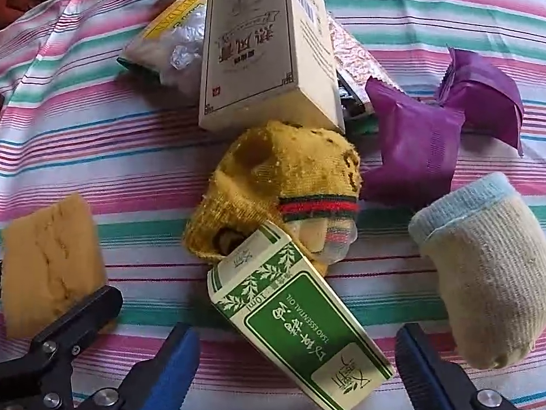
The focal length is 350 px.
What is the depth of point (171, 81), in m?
0.187
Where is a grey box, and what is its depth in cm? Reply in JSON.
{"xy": [259, 48], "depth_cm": 13.5}
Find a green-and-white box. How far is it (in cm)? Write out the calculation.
Location: (299, 325)
Edges: (263, 354), (335, 293)
Size in the image = √((335 − 263)² + (354 − 293)²) = 94 px
Real size ≈ 3.1 cm
Depth = focal length × real size / size in the image = 350 × 3.1 / 94 = 11.5 cm
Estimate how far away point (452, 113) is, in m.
0.155
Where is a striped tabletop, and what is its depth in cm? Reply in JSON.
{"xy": [531, 25], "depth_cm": 20.9}
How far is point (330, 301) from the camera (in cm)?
11.1
